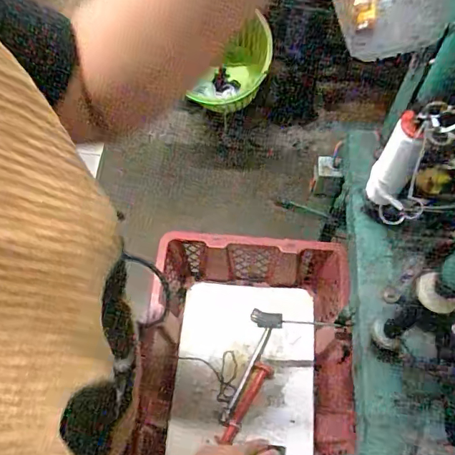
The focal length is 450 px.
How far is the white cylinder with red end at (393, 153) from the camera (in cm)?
57.0
